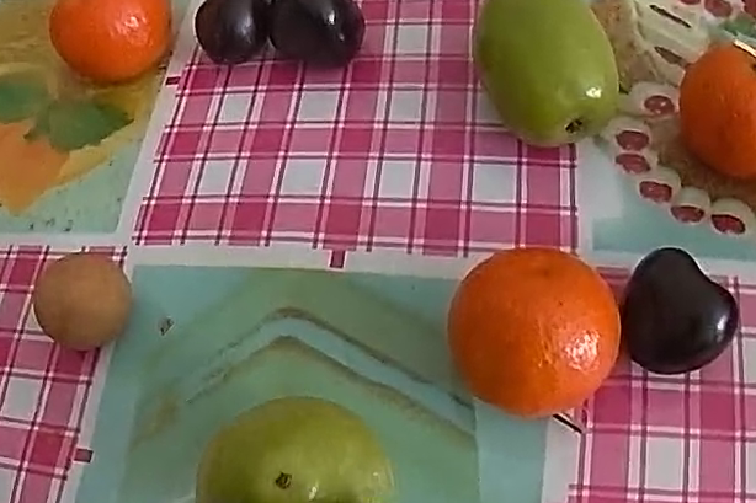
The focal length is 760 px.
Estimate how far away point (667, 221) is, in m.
0.173
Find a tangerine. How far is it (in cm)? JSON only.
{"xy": [533, 322], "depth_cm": 14.2}
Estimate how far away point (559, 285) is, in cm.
14.4
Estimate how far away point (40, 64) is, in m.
0.257
